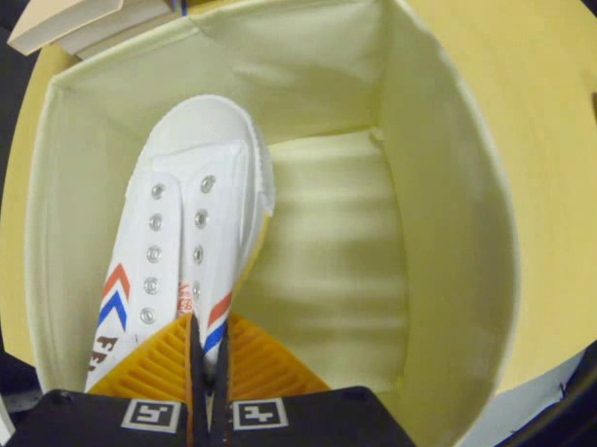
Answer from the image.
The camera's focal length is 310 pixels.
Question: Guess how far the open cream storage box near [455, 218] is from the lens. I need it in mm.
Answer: 130

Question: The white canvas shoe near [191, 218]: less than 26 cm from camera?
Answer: Yes

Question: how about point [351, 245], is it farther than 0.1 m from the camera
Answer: Yes

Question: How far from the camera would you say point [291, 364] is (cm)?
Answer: 10.1

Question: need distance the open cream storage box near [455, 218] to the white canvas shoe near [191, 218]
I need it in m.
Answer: 0.120

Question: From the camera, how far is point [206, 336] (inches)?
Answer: 4.6

